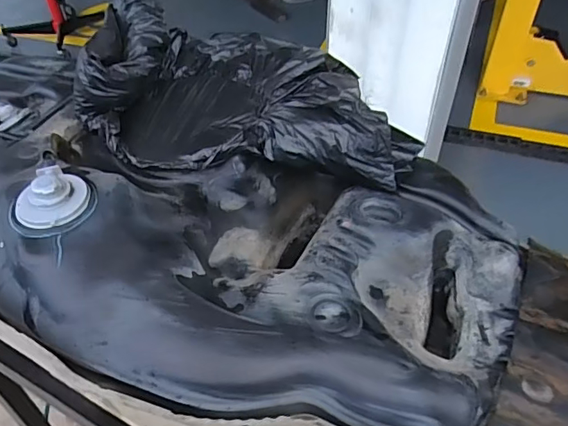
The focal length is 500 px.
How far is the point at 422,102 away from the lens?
1690 millimetres

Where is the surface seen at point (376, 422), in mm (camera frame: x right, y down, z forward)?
(75, 174, 428)

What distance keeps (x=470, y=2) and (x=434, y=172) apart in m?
1.284

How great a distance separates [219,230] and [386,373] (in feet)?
0.731

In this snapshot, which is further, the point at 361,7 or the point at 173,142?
the point at 361,7

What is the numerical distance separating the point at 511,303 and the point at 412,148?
0.707ft

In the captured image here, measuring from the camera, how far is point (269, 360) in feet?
1.375

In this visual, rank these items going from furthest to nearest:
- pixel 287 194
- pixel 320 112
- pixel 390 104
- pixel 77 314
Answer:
pixel 390 104
pixel 287 194
pixel 320 112
pixel 77 314

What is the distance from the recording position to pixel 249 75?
0.648m

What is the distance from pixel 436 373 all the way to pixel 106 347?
27.7 cm

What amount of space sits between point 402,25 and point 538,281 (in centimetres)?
119.1

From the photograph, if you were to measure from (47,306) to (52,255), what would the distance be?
43mm

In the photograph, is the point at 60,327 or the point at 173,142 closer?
the point at 60,327

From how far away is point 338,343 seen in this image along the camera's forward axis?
434 mm

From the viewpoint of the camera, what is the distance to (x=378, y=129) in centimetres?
54.6

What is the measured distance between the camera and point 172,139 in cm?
55.8

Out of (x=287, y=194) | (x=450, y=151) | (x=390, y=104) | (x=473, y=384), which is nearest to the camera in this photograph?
(x=473, y=384)

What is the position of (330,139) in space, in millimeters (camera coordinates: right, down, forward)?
(49, -79, 546)

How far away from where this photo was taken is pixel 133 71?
54.7 cm

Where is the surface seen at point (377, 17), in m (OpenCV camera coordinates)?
(0.276, -0.583, 1.526)

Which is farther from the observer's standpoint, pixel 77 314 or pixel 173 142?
pixel 173 142

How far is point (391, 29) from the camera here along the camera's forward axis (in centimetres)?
152.2

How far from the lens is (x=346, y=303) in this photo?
471 millimetres
